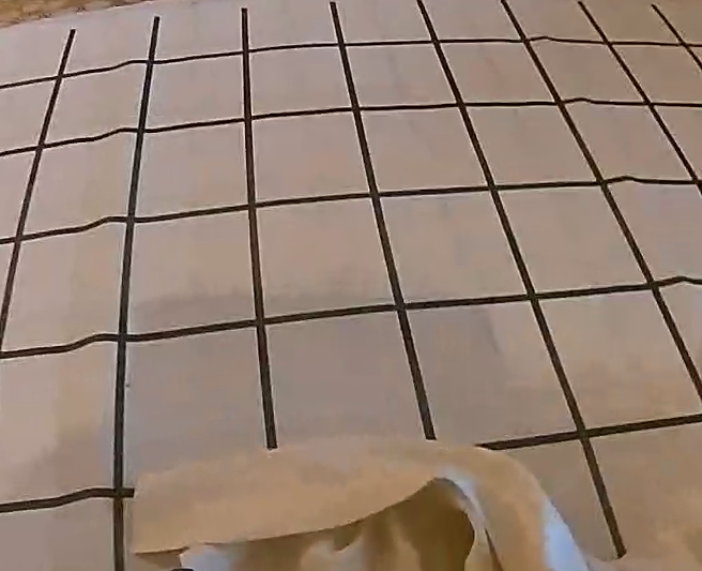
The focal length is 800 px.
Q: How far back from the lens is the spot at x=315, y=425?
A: approximately 19.2 centimeters
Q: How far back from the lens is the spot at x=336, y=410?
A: approximately 19.5 centimeters
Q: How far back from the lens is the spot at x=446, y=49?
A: approximately 31.1 centimeters
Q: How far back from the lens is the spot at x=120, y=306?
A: approximately 21.8 centimeters
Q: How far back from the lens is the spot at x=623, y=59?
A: approximately 31.4 centimeters
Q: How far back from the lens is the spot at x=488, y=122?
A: approximately 27.7 centimeters
